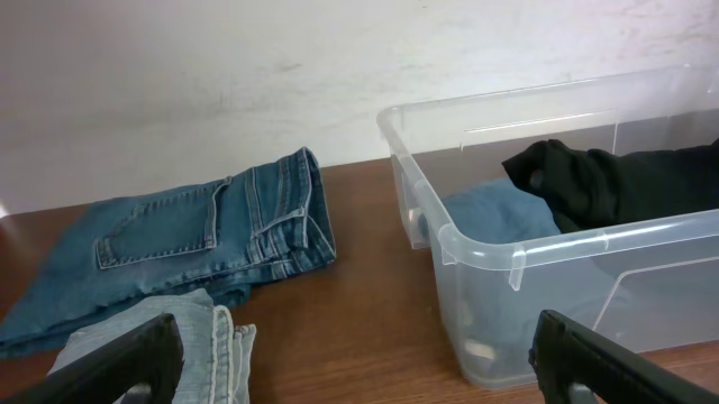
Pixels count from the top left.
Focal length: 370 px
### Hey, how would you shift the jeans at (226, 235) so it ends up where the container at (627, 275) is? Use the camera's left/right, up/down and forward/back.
28.9 centimeters right, then 0.5 centimeters down, then 19.3 centimeters back

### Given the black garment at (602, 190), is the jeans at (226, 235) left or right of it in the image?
left

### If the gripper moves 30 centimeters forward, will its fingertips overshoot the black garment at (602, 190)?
yes

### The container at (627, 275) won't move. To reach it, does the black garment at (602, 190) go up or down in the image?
down

